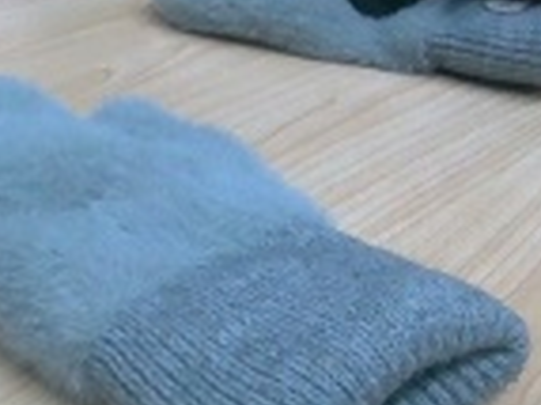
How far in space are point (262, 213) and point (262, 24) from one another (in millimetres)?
202

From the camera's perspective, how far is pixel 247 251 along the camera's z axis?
0.662ft

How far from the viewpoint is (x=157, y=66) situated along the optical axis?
1.271 feet

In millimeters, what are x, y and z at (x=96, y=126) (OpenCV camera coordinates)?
(-58, -25, 270)

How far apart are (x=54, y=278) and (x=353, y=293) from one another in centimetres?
7.2

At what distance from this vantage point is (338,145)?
32.3 centimetres

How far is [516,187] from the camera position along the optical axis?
0.302m

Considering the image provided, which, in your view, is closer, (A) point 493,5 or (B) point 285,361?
(B) point 285,361

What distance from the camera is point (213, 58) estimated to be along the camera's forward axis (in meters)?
0.397

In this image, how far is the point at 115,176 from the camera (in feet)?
0.786

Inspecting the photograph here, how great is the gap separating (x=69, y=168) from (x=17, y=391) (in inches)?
2.68

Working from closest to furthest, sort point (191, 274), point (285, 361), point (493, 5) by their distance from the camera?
point (285, 361) → point (191, 274) → point (493, 5)

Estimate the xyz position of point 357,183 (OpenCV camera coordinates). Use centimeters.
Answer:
(3.1, -0.7, 29.8)

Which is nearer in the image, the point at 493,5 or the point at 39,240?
the point at 39,240

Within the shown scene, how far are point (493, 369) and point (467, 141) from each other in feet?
0.519

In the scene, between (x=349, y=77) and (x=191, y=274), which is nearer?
(x=191, y=274)

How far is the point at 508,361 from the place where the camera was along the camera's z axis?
0.189 metres

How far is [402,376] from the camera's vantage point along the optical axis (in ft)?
0.555

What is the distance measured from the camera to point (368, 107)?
0.356m

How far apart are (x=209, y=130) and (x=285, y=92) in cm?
9.4

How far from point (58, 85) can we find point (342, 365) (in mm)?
241

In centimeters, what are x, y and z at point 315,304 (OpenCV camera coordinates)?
(1.0, 2.2, 18.0)

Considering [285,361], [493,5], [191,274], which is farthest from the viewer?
[493,5]
